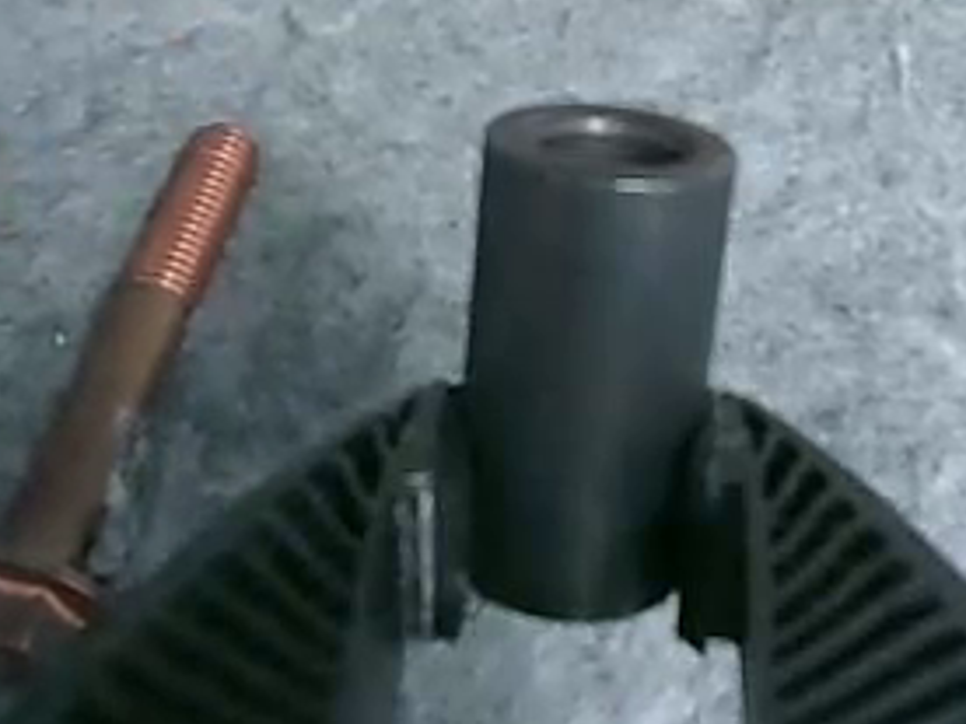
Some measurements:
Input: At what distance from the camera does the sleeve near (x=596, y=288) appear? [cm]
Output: 10.9 cm
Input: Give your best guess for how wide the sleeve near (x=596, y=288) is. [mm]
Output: 18 mm
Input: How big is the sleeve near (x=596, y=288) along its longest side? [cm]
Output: 3.8 cm
